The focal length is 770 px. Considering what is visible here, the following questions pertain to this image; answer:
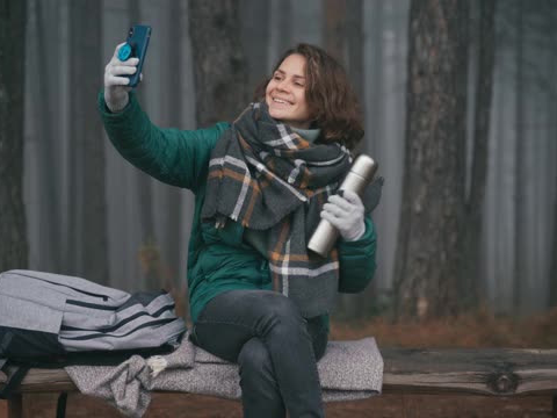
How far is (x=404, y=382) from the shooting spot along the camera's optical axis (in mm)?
3127

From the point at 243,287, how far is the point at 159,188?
11.4 m

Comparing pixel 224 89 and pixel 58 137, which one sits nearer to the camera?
pixel 224 89

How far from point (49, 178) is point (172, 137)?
11048 millimetres

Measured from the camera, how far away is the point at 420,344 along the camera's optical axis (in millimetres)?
6011

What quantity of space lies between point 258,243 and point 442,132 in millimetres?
3933

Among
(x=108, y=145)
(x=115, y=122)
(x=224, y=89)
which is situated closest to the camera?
(x=115, y=122)

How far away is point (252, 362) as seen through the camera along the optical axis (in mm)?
2746

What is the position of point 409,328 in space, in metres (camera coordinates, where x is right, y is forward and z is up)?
(1.09, 6.39, -0.99)

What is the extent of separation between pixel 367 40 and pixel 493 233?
532 cm

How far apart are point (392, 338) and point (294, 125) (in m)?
3.27

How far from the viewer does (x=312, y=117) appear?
3.25 meters

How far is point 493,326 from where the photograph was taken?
6.55 meters

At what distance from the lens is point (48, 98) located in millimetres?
12573

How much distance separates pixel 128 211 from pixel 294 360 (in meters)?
12.1

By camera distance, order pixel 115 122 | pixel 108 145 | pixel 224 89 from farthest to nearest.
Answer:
pixel 108 145 > pixel 224 89 > pixel 115 122

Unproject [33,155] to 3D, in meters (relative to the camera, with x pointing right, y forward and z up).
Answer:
(-4.23, 13.35, 0.93)

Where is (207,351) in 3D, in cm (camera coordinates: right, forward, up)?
(-28, 307, -56)

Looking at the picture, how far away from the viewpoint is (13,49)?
23.4 feet

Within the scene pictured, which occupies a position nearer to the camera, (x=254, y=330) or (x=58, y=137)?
(x=254, y=330)

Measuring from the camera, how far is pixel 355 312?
1003cm

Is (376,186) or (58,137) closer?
(376,186)

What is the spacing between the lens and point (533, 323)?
699 centimetres
